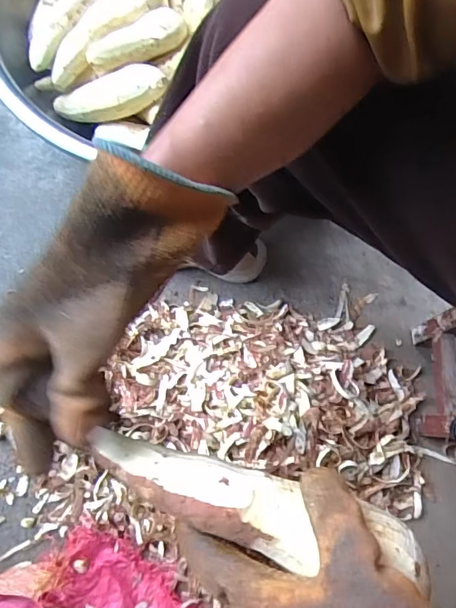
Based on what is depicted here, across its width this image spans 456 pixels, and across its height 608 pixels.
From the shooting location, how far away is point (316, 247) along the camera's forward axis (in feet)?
2.624

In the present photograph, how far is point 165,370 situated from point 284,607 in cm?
49.7

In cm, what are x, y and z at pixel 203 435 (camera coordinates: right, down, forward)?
(-3.4, 19.0, 67.7)

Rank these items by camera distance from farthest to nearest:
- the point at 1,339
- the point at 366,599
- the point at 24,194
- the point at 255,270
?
the point at 24,194
the point at 255,270
the point at 1,339
the point at 366,599

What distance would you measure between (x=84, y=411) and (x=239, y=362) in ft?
1.500

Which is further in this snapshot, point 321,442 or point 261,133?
point 321,442

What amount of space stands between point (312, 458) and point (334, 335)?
203 millimetres

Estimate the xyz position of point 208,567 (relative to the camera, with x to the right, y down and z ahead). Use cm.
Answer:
(-1.1, 14.9, 26.5)

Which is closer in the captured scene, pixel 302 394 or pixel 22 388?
pixel 22 388

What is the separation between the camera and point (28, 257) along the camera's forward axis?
0.813 metres

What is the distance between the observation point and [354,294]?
2.575ft

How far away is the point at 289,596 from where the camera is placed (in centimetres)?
24.3

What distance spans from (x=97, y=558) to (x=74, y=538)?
43 millimetres

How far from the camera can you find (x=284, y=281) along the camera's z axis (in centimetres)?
79.6

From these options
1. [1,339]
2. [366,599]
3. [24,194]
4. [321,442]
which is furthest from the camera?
[24,194]

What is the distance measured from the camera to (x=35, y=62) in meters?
0.714

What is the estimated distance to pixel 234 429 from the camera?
66.5cm

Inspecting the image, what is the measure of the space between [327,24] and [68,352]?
0.224m

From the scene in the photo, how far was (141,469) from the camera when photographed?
0.286 metres

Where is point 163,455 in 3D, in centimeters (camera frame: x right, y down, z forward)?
(-4.0, 9.4, 29.3)

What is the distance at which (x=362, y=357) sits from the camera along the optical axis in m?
0.752

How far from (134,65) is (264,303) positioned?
41.7cm

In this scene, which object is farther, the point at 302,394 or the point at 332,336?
the point at 332,336
